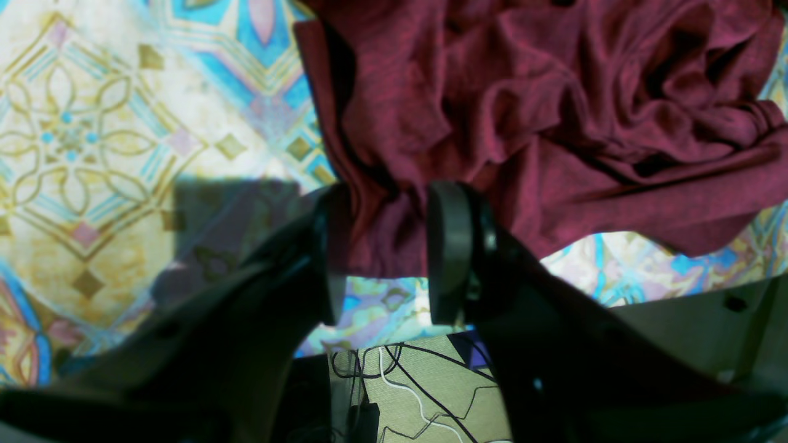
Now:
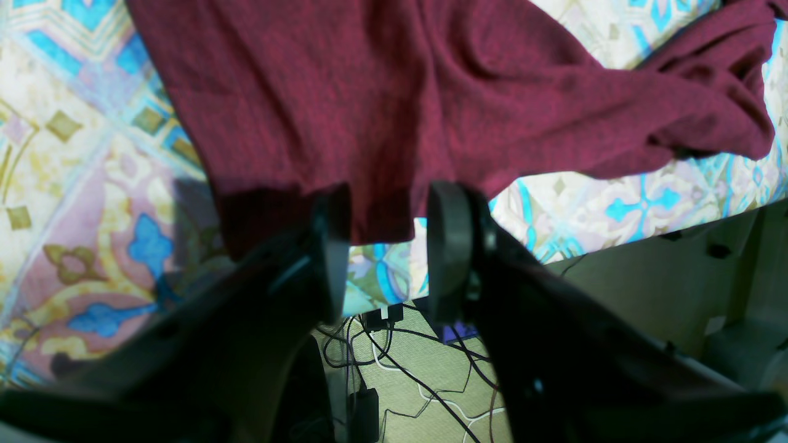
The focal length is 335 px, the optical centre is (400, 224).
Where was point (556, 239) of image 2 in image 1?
[622, 286]
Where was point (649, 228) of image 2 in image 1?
[707, 284]
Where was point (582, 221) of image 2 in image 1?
[648, 271]
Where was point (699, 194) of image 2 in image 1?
[751, 255]
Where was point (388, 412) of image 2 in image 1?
[386, 430]
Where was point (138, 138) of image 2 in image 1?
[288, 162]
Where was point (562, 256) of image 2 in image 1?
[625, 302]
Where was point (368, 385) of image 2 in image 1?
[371, 399]
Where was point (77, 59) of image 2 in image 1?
[251, 91]
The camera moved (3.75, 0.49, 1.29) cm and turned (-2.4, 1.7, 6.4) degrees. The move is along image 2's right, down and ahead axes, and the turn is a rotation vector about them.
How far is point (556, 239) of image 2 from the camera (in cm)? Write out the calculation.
Match in image 1: (622, 286)
Lens distortion: small
With the camera's turn undone = (622, 286) rotated by (2.4, -1.7, -6.4) degrees = (611, 247)
Shift in x = 611 − 556 = 55 px
Pixels from centre = 611 − 400 = 211 px
Depth = (focal length × move right − pixels from centre × move ahead) / shift = (335 × 3.75 − 211 × 1.29) / 55 = (1256.25 − 272.19) / 55 = 984.06 / 55 = 17.9 cm
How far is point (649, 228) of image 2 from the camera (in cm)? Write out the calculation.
Match in image 1: (707, 284)
Lens distortion: small
With the camera's turn undone = (707, 284) rotated by (2.4, -1.7, -6.4) degrees = (692, 235)
Shift in x = 692 − 649 = 43 px
Pixels from centre = 692 − 400 = 292 px
Depth = (focal length × move right − pixels from centre × move ahead) / shift = (335 × 3.75 − 292 × 1.29) / 43 = (1256.25 − 376.68) / 43 = 879.57 / 43 = 20.5 cm
